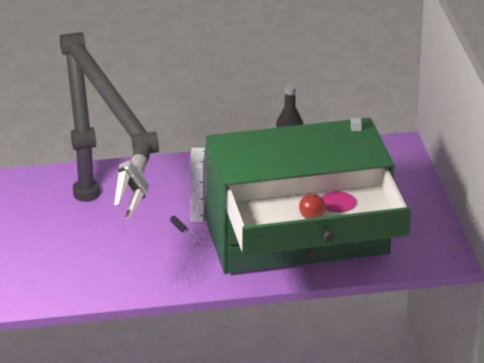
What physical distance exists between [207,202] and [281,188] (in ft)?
0.908

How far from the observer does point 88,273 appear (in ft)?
17.301

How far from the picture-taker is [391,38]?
7749 millimetres

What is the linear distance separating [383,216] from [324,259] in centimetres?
32.2

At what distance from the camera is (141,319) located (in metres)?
6.236

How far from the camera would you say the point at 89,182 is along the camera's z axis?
5.543 metres

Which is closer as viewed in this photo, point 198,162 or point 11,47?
point 198,162

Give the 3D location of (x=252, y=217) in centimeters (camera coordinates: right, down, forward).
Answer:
(2.6, 9.3, 514.5)

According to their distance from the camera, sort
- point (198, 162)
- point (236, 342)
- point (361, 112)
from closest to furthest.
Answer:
1. point (198, 162)
2. point (236, 342)
3. point (361, 112)

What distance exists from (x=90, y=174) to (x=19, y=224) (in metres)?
0.245

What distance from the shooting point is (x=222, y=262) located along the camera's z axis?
5265mm

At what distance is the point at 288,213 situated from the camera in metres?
5.160

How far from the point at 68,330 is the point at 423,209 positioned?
4.246 ft

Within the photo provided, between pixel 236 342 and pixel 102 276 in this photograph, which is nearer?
pixel 102 276

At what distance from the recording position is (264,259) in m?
5.254

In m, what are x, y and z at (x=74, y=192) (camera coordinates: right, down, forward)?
(-0.467, 0.031, 5.558)

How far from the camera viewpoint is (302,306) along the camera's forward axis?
20.640ft
